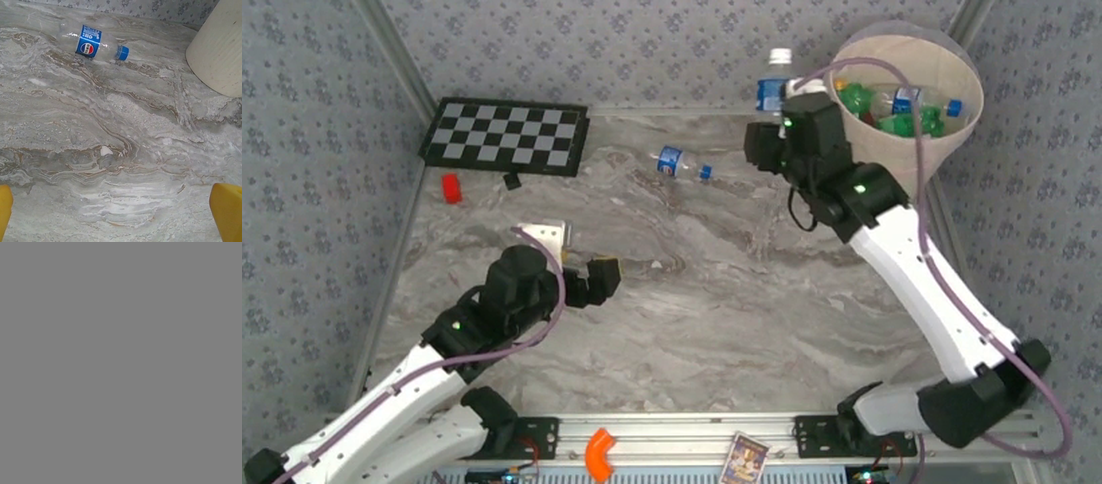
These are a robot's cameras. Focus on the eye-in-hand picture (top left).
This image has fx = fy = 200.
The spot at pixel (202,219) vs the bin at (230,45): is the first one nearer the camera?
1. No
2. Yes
2.
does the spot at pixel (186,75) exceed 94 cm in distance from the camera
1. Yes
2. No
2.
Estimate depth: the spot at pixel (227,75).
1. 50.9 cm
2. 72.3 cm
1.
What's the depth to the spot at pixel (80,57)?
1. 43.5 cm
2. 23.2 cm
1.
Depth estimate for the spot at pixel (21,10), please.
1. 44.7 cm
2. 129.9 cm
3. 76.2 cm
1.
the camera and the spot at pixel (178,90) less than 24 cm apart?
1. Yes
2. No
2.
